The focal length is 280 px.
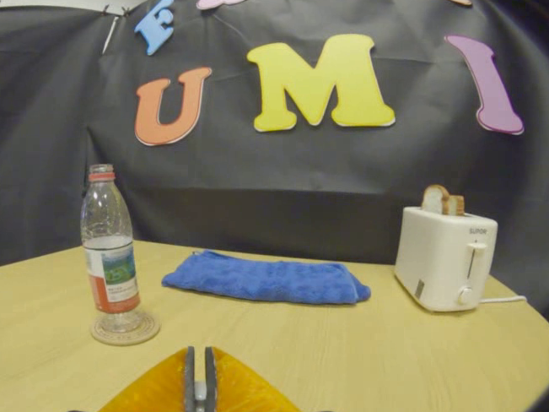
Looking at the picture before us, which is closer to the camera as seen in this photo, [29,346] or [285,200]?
[29,346]

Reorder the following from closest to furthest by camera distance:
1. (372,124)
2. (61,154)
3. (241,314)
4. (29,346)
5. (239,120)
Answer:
(29,346) < (241,314) < (372,124) < (239,120) < (61,154)

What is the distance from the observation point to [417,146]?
535mm

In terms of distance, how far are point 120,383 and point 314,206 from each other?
1.823ft

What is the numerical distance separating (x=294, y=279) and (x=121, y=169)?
77.3 centimetres

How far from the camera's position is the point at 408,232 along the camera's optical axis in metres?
0.49

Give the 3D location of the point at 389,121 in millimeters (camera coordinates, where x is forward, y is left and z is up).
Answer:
(563, -279, 222)

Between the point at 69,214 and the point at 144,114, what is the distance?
21.55 inches

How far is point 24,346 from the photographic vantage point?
0.16 m

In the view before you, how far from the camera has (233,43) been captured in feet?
2.37

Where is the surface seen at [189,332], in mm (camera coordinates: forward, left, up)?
(284, 98, -176)

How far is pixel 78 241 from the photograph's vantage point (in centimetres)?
86.5

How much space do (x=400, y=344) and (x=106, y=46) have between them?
1607mm

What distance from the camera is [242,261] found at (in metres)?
0.55

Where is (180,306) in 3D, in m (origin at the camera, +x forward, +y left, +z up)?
(0.354, 0.133, -0.170)

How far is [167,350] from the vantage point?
23.5 cm

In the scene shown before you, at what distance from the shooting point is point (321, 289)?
16.48 inches

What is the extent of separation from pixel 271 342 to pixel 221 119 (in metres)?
0.67

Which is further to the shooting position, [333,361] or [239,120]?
[239,120]

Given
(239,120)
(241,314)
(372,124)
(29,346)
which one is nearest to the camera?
(29,346)

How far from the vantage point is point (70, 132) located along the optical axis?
0.84 m

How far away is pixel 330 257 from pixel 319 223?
9.8 cm

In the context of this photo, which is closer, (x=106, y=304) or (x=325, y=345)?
(x=106, y=304)
